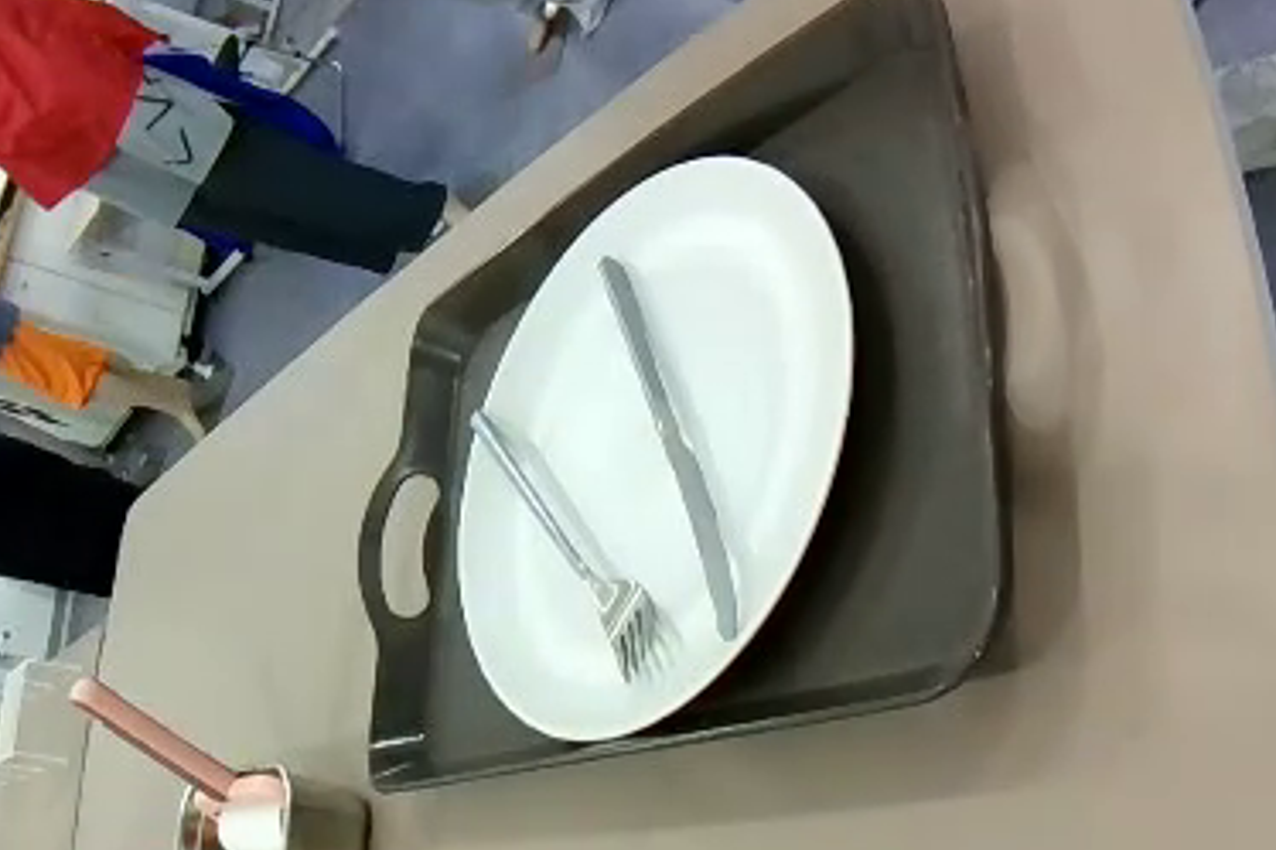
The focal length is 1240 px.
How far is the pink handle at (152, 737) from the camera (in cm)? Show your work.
Real size ≈ 10.8 cm
Edges: (77, 687), (230, 790)
Size in the image = √((230 − 77)² + (790 − 687)²) = 184 px
Depth = focal length × real size ÷ size in the image = 1240 × 10.8 ÷ 184 = 72.8 cm
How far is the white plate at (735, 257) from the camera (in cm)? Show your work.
Real size ≈ 25.5 cm
Edges: (543, 731), (768, 167)
Size in the image = √((768 − 543)² + (731 − 167)²) = 607 px
Depth = focal length × real size ÷ size in the image = 1240 × 25.5 ÷ 607 = 52.1 cm
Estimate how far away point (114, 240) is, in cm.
447.9
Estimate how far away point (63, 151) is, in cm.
213.6
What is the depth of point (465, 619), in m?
0.59
